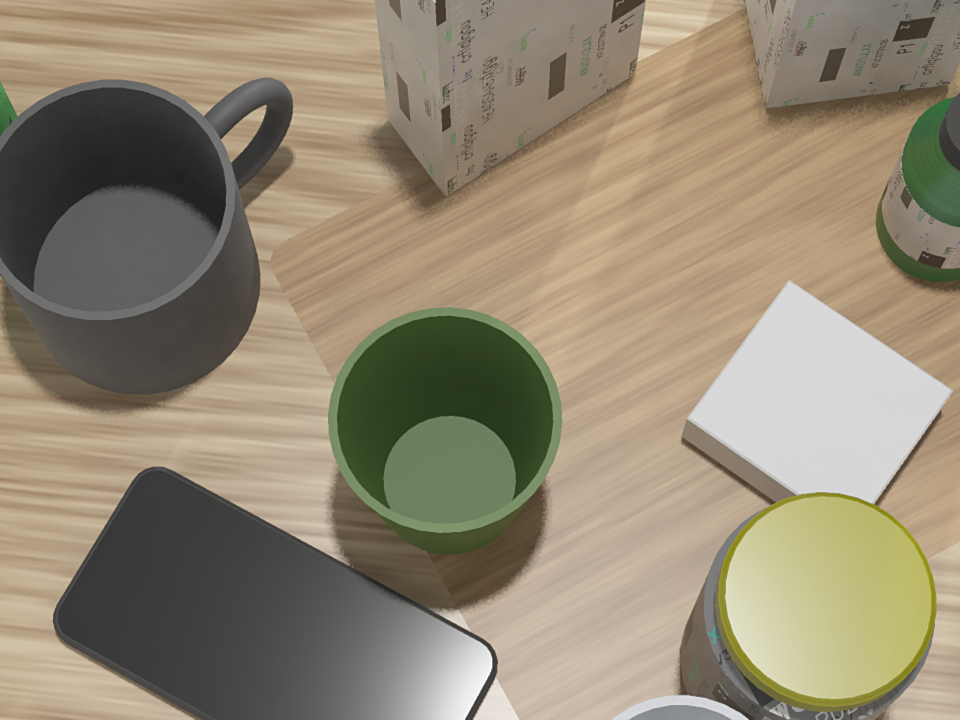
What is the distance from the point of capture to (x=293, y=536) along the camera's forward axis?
81.3cm

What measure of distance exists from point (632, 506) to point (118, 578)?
188mm

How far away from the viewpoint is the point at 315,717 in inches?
31.20

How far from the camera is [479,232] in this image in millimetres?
855

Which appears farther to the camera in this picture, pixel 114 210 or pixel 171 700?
pixel 114 210

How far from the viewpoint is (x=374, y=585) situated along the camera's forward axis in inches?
31.75

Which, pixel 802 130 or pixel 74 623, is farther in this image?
pixel 802 130

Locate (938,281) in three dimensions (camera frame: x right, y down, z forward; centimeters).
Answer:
(17.3, -3.0, 84.8)

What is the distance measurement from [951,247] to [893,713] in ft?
0.552

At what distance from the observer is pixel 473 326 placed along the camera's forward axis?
0.760 m

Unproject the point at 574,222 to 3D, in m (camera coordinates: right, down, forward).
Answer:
(0.036, -0.052, 0.856)

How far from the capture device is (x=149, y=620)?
80.3cm

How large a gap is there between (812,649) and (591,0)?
24.1cm

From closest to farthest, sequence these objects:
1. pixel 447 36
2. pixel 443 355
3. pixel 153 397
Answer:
pixel 447 36 < pixel 443 355 < pixel 153 397

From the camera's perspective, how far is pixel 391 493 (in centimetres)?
82.1

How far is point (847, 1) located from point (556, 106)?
4.78 inches

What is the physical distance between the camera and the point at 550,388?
0.747 meters

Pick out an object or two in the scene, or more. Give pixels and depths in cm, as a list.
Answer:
- box [814,405]: 80.8 cm
- cup [445,426]: 82.8 cm
